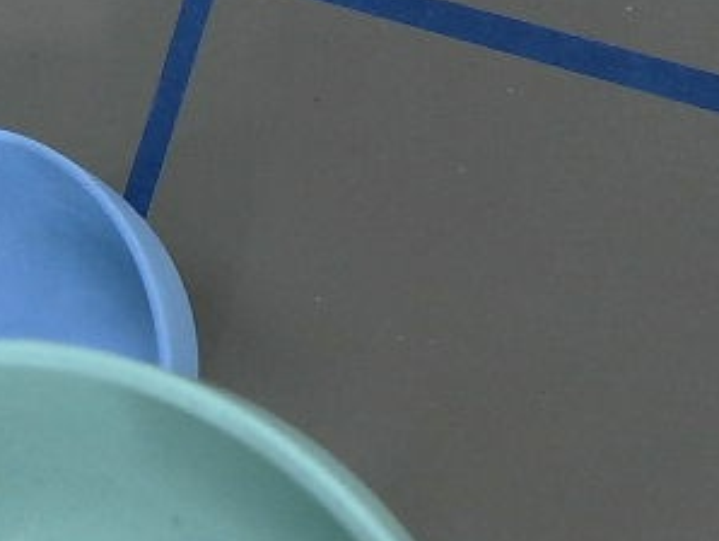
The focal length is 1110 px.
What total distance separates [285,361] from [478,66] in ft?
0.347

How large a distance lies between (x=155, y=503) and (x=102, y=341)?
0.167 meters

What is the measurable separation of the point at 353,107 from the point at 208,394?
0.560 ft

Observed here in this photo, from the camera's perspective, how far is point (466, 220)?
0.321m

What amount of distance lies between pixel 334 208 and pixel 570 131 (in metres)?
0.074

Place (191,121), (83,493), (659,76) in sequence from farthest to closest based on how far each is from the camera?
(191,121) → (659,76) → (83,493)

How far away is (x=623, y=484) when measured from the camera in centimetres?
31.0

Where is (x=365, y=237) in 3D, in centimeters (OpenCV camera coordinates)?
(0.2, -1.0, 33.1)

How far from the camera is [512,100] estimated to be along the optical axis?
316 millimetres

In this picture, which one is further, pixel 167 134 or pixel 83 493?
pixel 167 134

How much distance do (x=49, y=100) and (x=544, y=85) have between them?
16.1 cm

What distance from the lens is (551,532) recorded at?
317mm

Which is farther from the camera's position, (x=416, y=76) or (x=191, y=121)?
(x=191, y=121)

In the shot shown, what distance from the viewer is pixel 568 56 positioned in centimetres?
31.0

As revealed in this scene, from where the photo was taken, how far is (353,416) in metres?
0.334

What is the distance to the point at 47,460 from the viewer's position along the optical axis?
0.188 meters

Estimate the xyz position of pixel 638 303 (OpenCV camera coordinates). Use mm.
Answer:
(77, 9, 307)

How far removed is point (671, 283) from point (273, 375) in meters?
0.122

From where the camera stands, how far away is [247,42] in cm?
34.2

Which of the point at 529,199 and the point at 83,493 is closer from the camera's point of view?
the point at 83,493

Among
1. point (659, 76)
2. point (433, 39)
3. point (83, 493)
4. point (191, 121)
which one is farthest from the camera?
point (191, 121)

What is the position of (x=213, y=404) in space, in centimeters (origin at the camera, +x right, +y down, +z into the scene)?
(-2.3, 2.1, 17.5)

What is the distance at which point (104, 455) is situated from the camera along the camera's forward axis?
0.187 meters
